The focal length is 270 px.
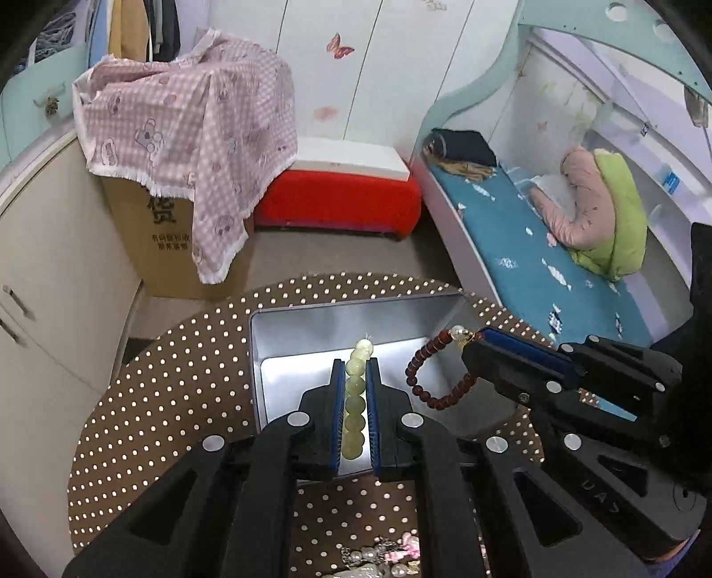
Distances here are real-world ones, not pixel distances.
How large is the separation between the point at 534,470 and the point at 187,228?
91.4cm

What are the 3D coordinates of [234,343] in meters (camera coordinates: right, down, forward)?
(-0.096, 0.035, 0.199)

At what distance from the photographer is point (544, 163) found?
1339 millimetres

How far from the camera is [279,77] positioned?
0.736m

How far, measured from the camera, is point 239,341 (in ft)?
0.659

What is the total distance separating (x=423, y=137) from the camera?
1226mm

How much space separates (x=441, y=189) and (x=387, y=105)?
532 mm

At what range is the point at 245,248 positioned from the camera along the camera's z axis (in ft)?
3.573

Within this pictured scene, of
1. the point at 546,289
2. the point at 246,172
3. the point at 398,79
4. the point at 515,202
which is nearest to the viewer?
the point at 246,172

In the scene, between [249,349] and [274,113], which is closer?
[249,349]

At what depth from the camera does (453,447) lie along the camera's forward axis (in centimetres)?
6.6

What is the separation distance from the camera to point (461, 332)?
0.125 metres

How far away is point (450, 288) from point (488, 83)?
1402mm

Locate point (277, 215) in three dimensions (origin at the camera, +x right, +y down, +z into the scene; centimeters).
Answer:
(-36.2, -37.6, 117.4)

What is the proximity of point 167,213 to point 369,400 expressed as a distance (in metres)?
0.862

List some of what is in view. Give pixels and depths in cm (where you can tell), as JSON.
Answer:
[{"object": "brown polka-dot cloth", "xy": [169, 391], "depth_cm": 16.2}, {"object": "red stool", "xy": [338, 200], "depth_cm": 115.7}, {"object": "pale green bead bracelet", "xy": [354, 402]}, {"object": "bed", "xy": [534, 249], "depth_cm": 92.9}, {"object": "open metal tin", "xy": [311, 320], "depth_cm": 16.1}, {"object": "red bracelet", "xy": [422, 369]}]

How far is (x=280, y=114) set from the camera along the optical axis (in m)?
0.892
